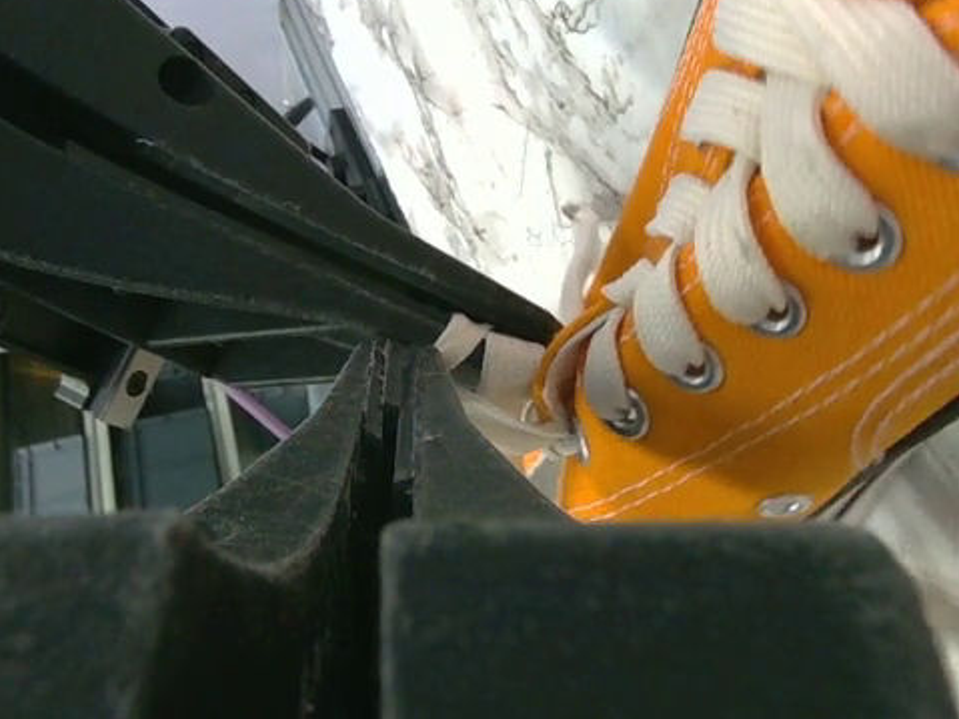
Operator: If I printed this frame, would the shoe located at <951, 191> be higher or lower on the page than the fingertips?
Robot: higher
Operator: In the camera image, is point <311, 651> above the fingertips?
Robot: no
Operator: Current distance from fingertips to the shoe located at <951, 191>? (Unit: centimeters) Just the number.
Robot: 8.8
